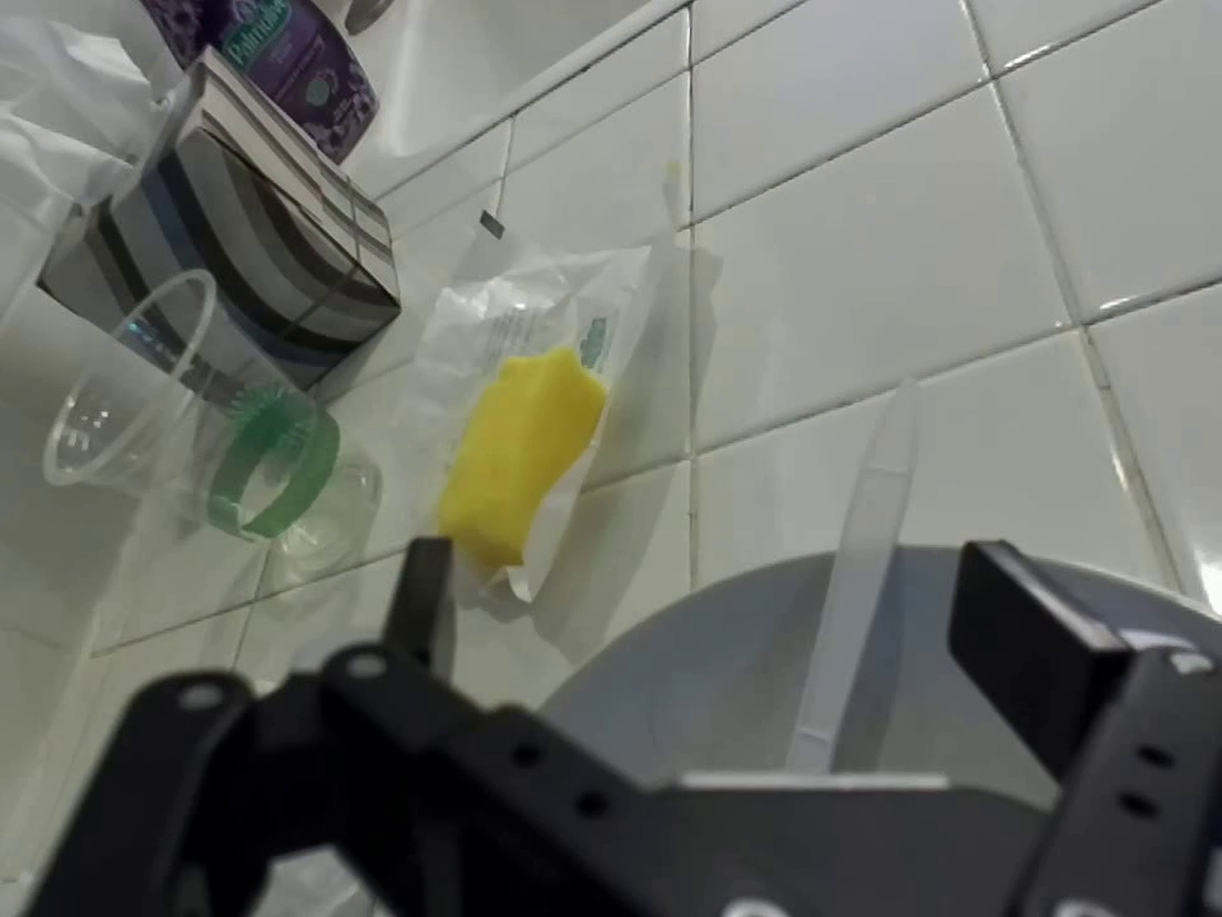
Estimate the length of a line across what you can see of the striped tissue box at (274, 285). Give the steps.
Real size ≈ 12.7 cm
Endpoints: (137, 176), (353, 348)
Apparent size = √((353 − 137)² + (348 − 176)²) = 276 px
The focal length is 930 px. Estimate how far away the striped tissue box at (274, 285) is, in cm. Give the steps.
Depth = focal length × real size / apparent size = 930 × 12.7 / 276 = 42.8 cm
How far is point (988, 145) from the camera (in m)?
0.295
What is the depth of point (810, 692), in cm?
21.6
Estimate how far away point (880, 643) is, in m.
0.210
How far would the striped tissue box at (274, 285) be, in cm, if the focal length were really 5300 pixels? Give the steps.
Depth = focal length × real size / apparent size = 5300 × 12.7 / 276 = 243.9 cm
